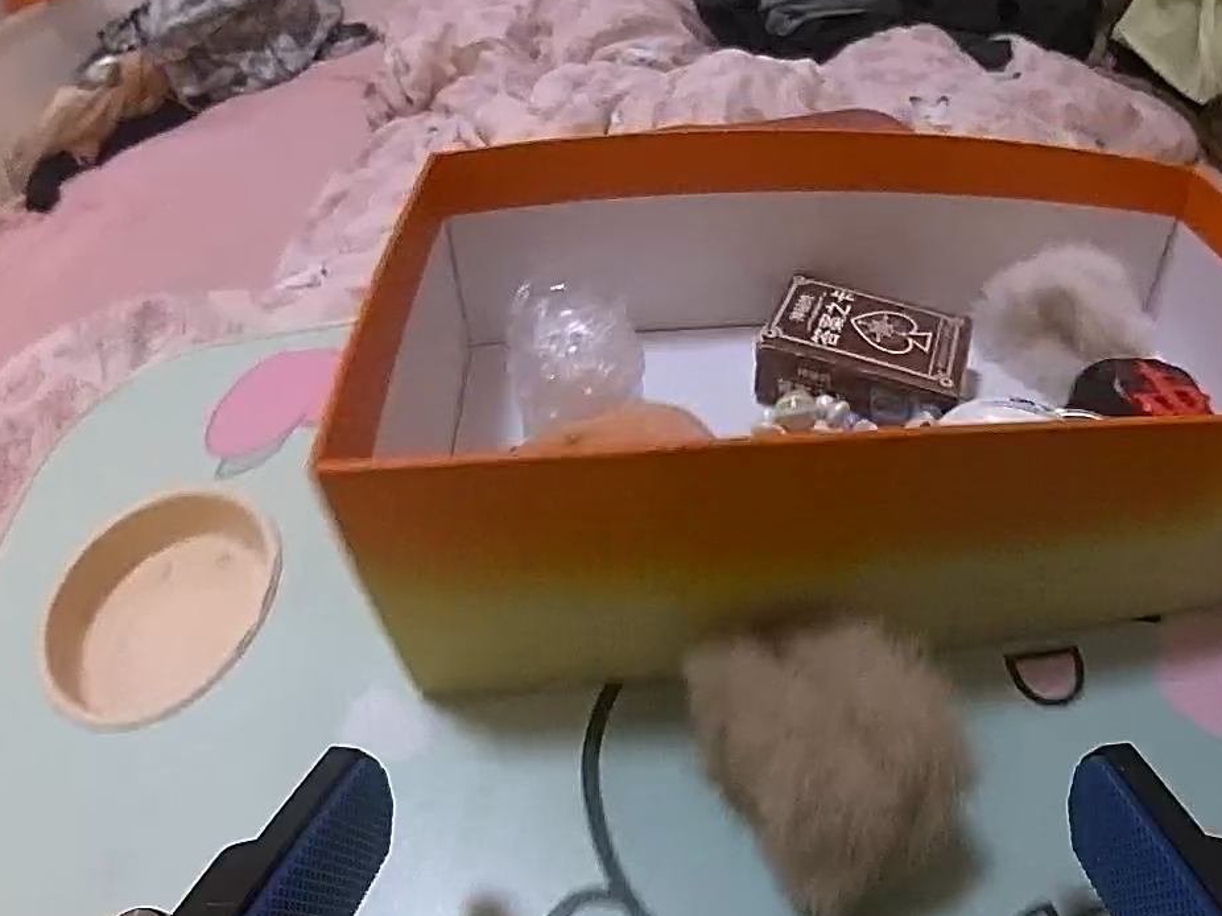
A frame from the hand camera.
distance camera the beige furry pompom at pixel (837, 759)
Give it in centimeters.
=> Close to 11 cm.
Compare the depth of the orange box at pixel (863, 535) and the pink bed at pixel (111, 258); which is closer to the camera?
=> The nearer one is the orange box.
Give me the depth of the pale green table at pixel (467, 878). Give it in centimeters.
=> Maybe 13 cm.
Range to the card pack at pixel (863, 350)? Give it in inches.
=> About 8 in.
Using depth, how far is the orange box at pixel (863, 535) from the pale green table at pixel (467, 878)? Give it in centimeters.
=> That's roughly 9 cm.
